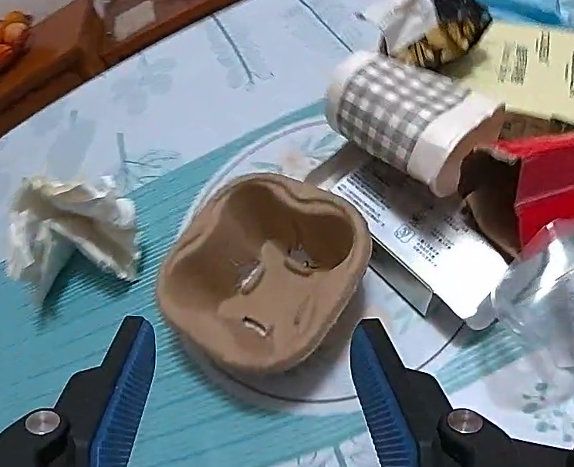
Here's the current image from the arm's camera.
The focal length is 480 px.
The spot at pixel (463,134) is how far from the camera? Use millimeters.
Close to 211 millimeters.

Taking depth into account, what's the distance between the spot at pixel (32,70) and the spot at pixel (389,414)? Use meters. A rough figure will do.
Somewhere around 1.31 meters.

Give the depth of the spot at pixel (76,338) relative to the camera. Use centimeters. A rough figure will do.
It's roughly 30 centimeters from the lens.

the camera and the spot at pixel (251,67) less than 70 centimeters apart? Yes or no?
Yes.

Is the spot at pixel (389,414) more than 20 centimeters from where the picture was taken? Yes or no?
No.

